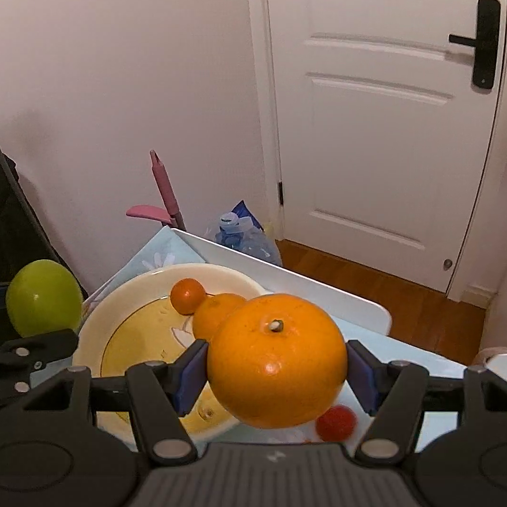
[request] Quick one: is the orange seen at 276,359 under 3 centimeters wide?
[reply] no
[request] From the camera's point of view, which is nearer: the orange seen at 276,359 or the cream plate seen at 137,325?
[reply] the orange
[request] Please compute the straight-line distance between the orange seen at 276,359 and the green fruit seen at 45,299.
[reply] 14.7 centimeters
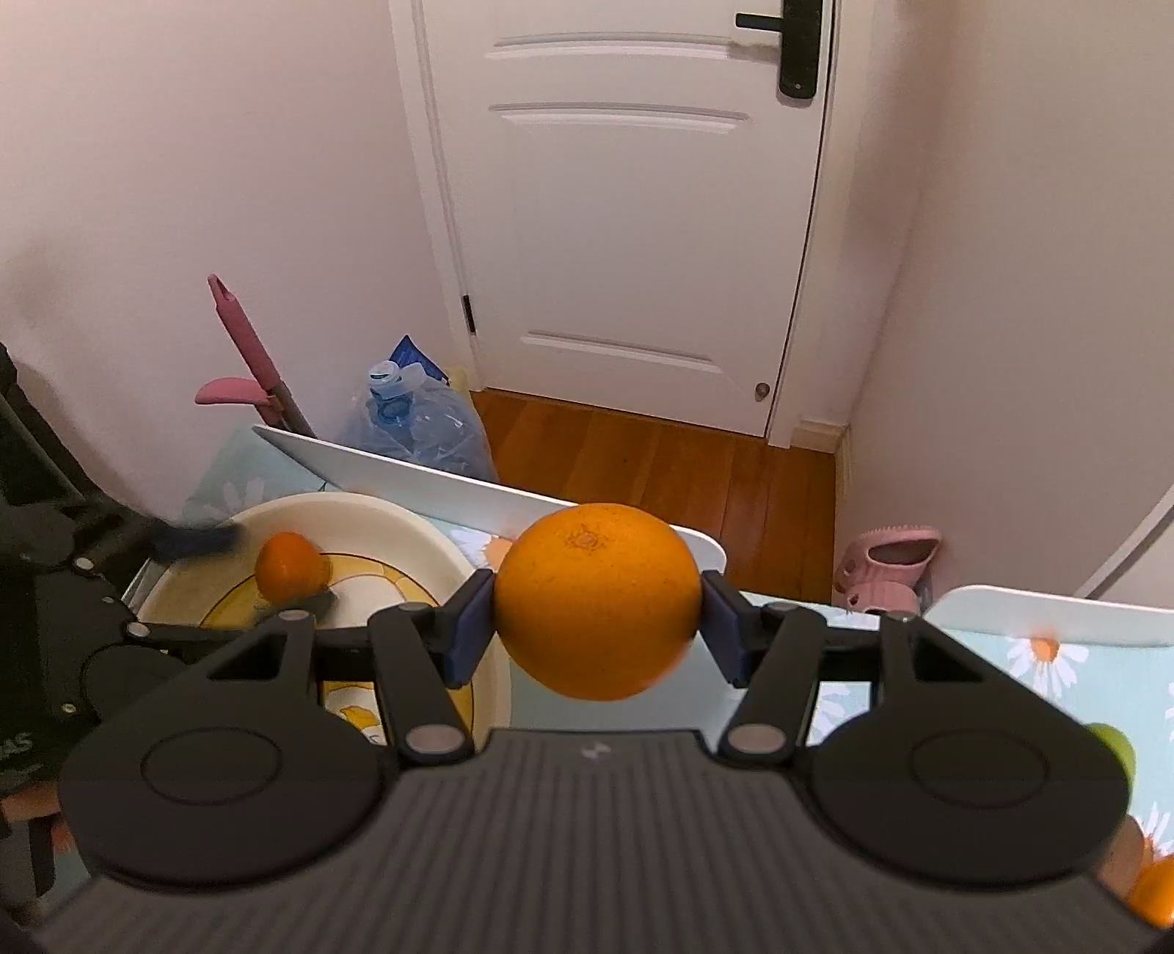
[request] Quick one: is the large orange seen at 596,597 under 9 centimeters wide?
[reply] yes
[request] From the camera's point of view, which is nearer: the black lever handle seen at 797,28 or the large orange seen at 596,597?
[reply] the large orange
[request] Please compute the straight-line distance between the large orange seen at 596,597 and the black lever handle seen at 797,28.
[reply] 95.7 centimeters
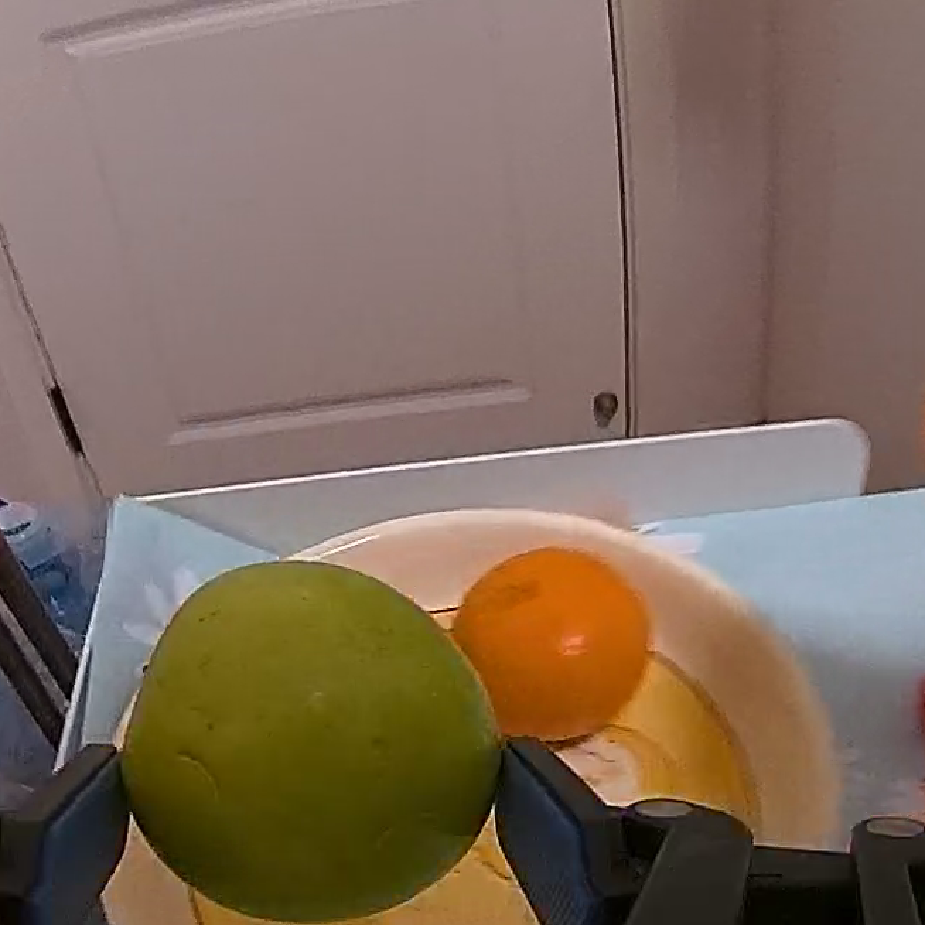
[request] Quick one: is the green apple seen at 311,737 under 2 centimeters wide?
[reply] no
